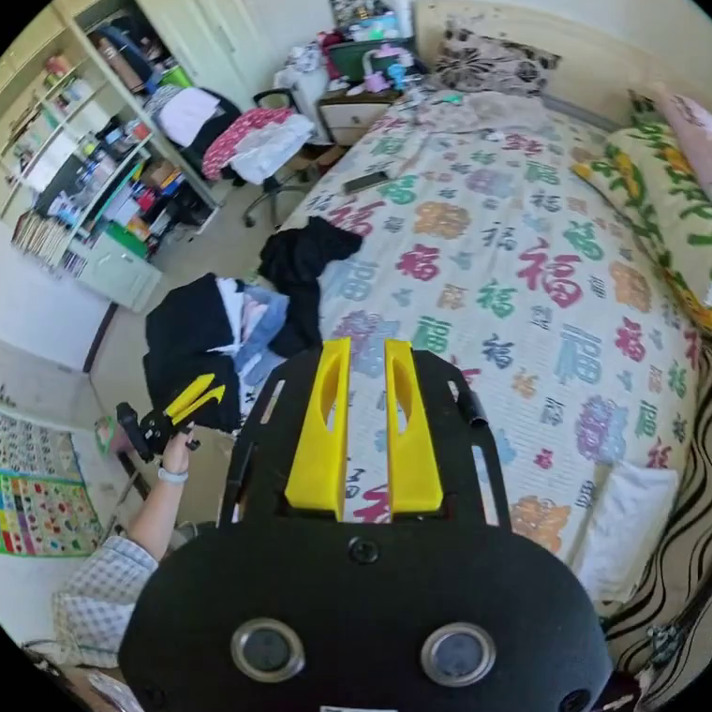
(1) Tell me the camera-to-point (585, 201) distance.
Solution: Point (585, 201) sits about 62.5 cm away.
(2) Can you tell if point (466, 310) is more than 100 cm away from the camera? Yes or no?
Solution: no
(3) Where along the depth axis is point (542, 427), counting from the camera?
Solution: Around 50.9 cm.
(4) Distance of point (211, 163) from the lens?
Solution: Depth: 106.7 cm.
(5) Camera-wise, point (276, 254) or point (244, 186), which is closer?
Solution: point (276, 254)
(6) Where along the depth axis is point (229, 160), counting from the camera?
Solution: Depth: 103.8 cm.
